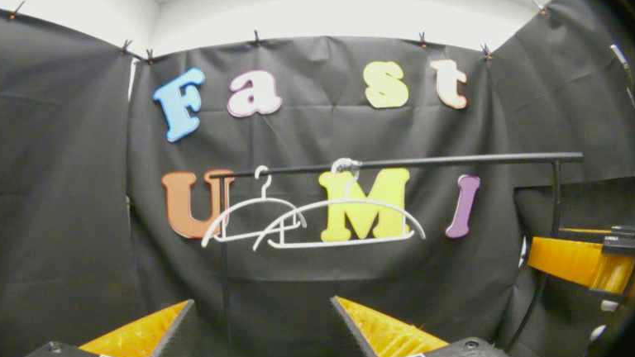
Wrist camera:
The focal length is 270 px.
From the camera, how far is the surface at (483, 186) in cm?
90.6 cm

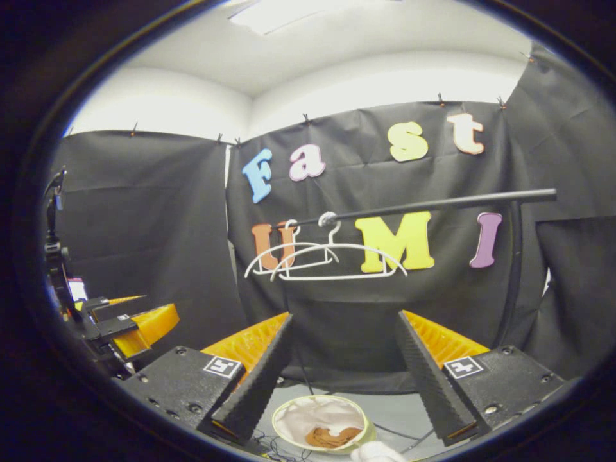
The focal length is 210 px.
From the camera, how far is the surface at (206, 353) in cm?
8.7 cm

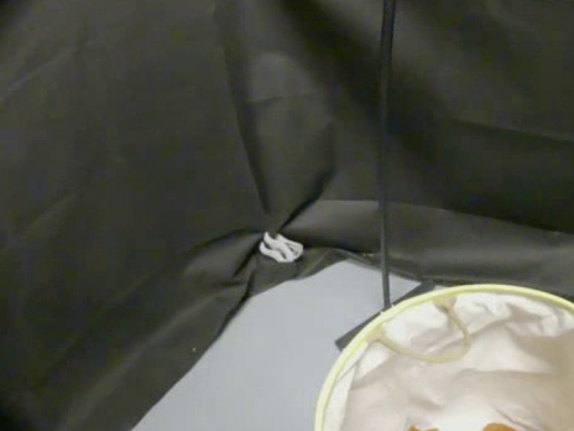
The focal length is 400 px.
From the camera, how far is the surface at (154, 274) in cm?
90.8 cm

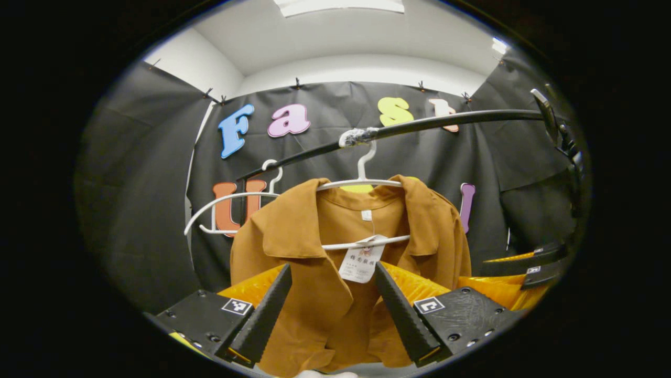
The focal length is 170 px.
From the camera, how far is the surface at (220, 285) in cm?
56.3 cm

